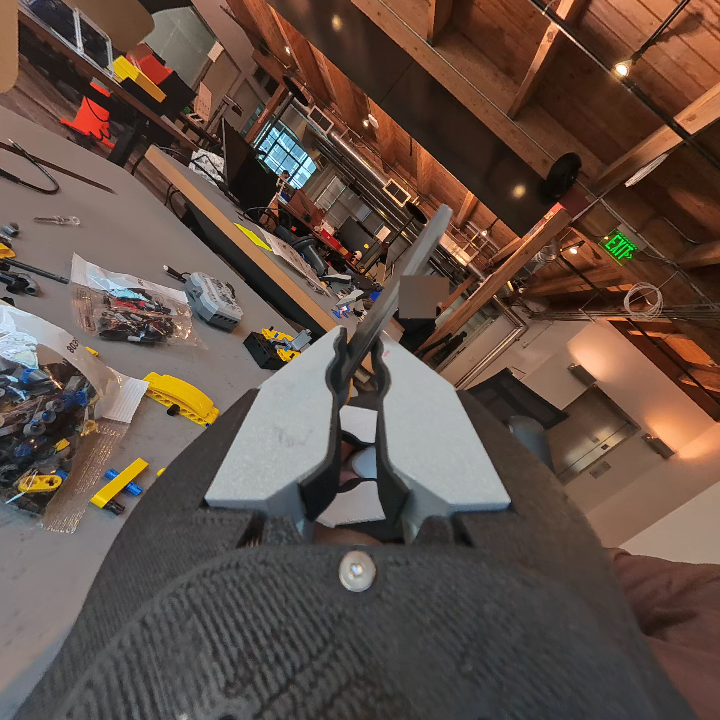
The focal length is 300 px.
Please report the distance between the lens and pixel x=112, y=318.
0.30m
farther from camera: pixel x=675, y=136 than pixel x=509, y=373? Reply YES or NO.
YES
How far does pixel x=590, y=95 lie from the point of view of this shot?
2.82m
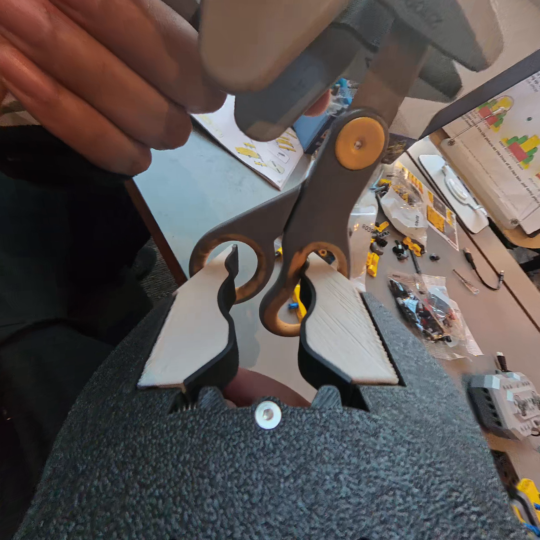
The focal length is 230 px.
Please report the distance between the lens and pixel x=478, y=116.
0.43m
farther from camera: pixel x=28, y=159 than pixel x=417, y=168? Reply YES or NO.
NO
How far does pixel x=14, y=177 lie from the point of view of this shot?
0.09m
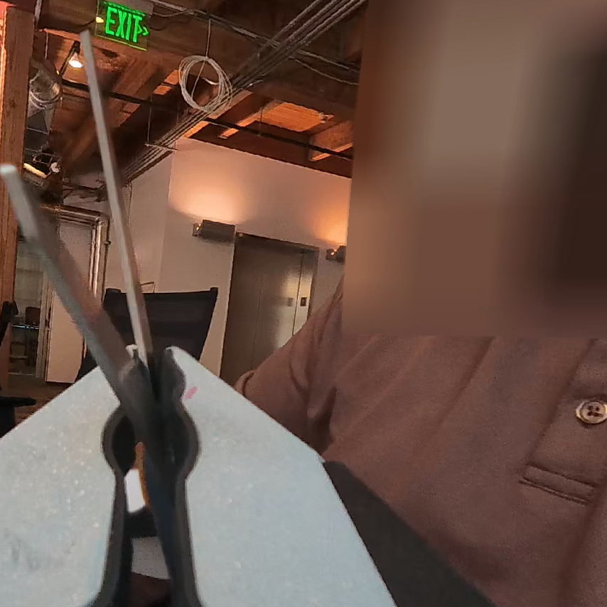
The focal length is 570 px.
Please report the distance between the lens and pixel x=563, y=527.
0.24m
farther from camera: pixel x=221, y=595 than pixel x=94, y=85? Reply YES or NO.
NO
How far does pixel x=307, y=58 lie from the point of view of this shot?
4.80m
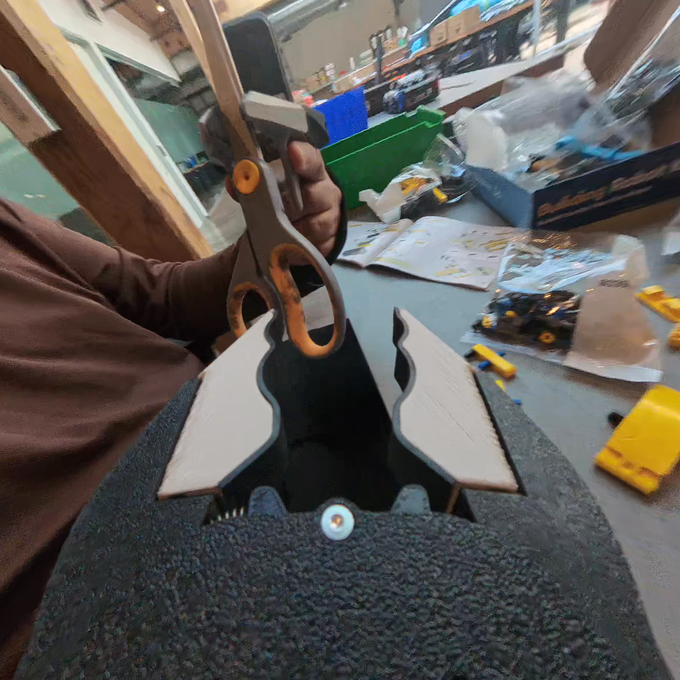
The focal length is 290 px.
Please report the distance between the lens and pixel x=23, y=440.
0.19m
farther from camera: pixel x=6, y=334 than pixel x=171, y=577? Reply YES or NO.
YES
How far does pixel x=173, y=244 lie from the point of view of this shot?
0.84m
